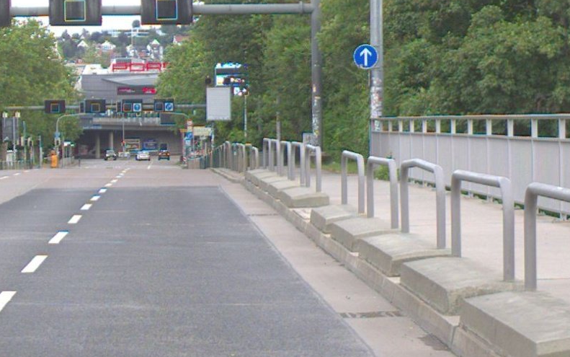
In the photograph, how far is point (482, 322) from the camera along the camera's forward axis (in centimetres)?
1603

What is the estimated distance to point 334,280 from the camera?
23.8 metres

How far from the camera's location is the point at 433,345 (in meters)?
16.9

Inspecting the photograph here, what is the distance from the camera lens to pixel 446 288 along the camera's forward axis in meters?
18.4

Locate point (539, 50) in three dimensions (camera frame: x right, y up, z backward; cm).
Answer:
(508, 255, -4957)

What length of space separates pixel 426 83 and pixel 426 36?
109 inches

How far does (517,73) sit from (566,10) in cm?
210

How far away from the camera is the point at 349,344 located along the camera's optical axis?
55.7 ft

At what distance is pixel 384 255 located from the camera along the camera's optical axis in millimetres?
23890

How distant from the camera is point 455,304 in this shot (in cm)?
1763

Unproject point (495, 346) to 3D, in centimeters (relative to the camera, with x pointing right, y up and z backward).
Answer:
(127, -101, -1504)

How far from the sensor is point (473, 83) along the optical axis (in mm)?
52832

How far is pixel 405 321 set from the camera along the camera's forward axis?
61.6 ft

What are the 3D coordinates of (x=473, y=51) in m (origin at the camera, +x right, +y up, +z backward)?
(4.09, 2.73, -53.60)
